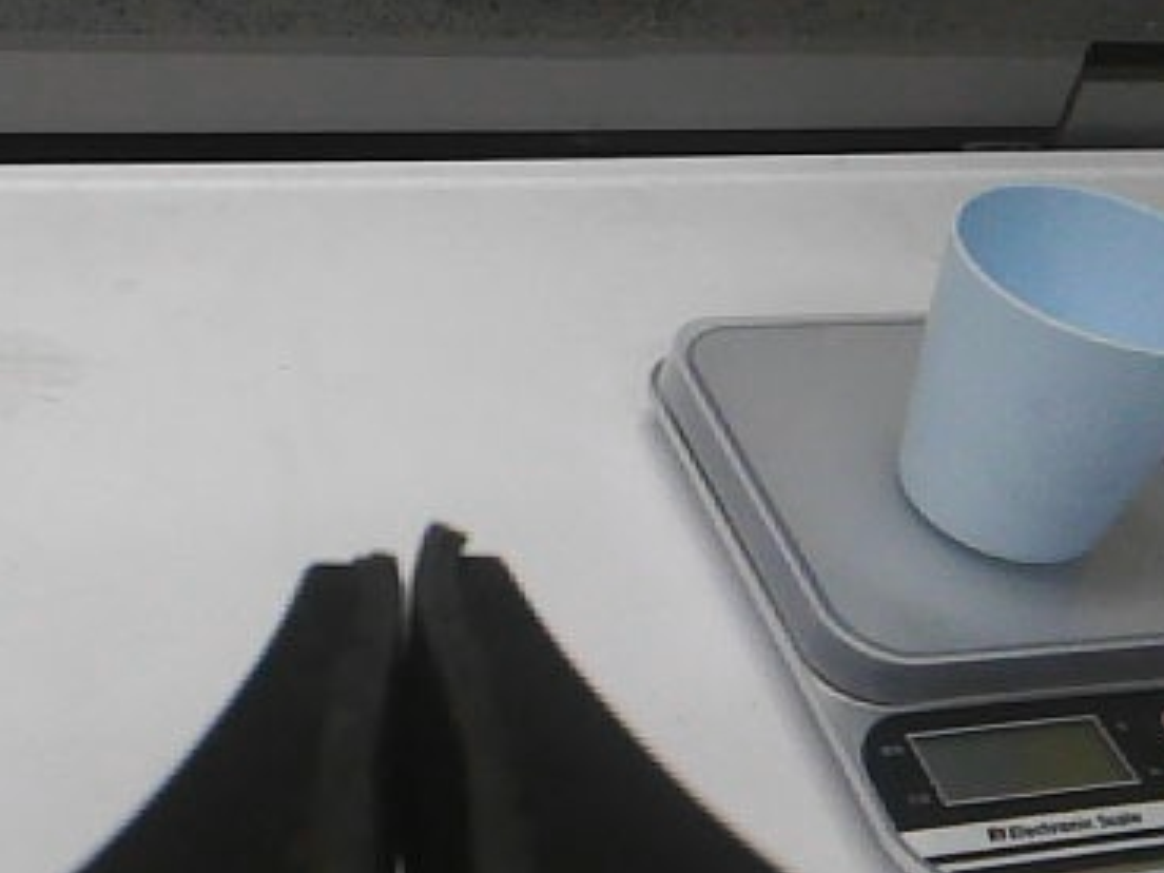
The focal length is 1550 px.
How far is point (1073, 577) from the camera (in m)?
0.43
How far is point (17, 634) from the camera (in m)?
0.41
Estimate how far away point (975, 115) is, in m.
0.70
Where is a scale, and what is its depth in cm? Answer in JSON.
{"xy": [1105, 719], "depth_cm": 40.5}
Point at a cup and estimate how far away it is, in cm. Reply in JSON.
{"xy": [1001, 428], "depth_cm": 40.0}
